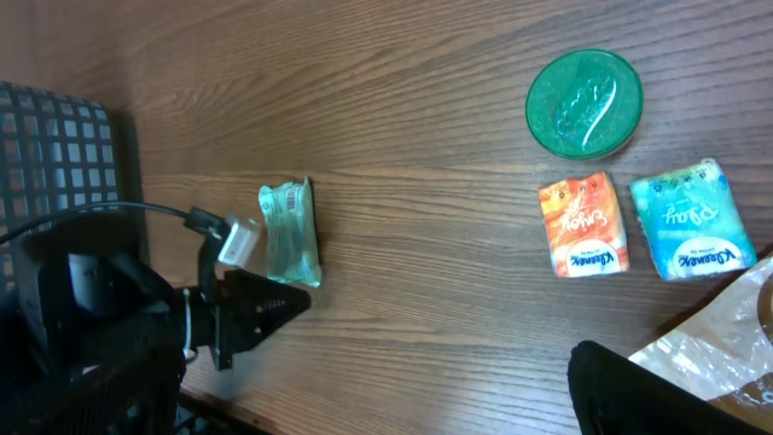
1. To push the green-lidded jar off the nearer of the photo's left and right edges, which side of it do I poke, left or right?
left
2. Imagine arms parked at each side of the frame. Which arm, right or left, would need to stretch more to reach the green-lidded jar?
left
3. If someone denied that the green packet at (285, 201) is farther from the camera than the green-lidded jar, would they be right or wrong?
wrong
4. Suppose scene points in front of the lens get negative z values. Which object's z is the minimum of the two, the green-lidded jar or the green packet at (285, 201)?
the green packet
